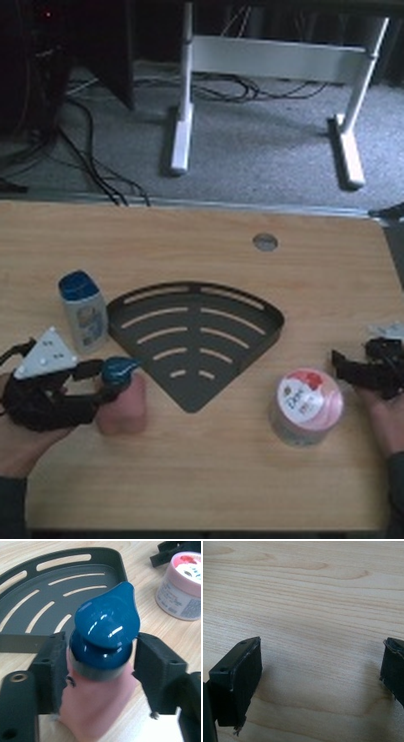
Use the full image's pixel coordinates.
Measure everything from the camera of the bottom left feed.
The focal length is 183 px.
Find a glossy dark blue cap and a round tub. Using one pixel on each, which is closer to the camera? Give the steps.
Glossy dark blue cap: pixel (107, 630), depth: about 8.9 cm
Round tub: pixel (194, 585), depth: about 26.0 cm
Depths: 8.9 < 26.0
Answer: glossy dark blue cap
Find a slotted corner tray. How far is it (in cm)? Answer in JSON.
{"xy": [12, 644], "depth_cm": 23.1}
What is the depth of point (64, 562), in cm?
37.9
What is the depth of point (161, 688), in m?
0.078
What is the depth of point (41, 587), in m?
0.325
